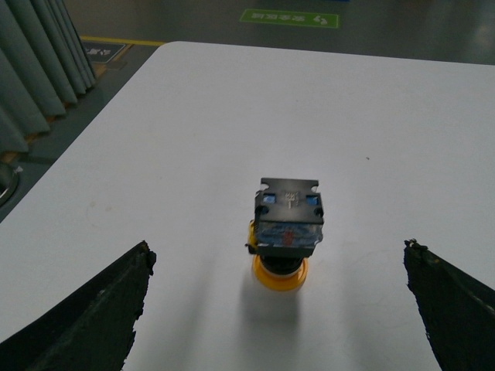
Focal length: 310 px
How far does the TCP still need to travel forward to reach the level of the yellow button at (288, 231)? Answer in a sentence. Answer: The approach depth from the fingertips to the yellow button at (288, 231) is about 49 millimeters.
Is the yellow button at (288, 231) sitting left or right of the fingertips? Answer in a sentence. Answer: Relative to the end effector, the yellow button at (288, 231) falls on the right.
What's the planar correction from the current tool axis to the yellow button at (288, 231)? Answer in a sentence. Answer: The sideways and vertical offset from the gripper's axis to the yellow button at (288, 231) is 11 millimeters right and 31 millimeters down.
